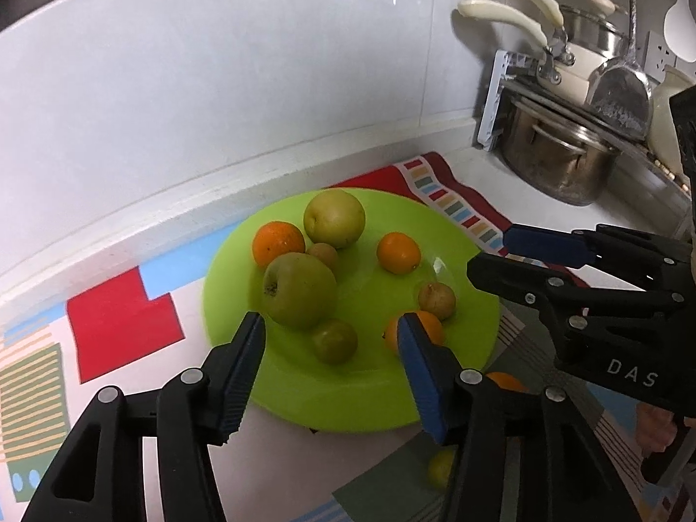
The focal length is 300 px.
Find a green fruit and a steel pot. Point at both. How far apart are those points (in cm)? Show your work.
Green fruit: at (300, 288), depth ~ 18.0 cm
Steel pot: at (556, 155), depth ~ 30.3 cm
Difference in the image plane ~ 34.5 cm
Depth difference = 30.3 - 18.0 = 12.3 cm
Total distance = sqrt(difference in the image plane**2 + depth difference**2) = sqrt(34.5**2 + 12.3**2) = 36.6 cm
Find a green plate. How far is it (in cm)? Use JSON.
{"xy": [360, 394], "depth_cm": 16.1}
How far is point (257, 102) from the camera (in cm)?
23.3
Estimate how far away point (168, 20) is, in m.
0.15
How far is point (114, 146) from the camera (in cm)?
18.1
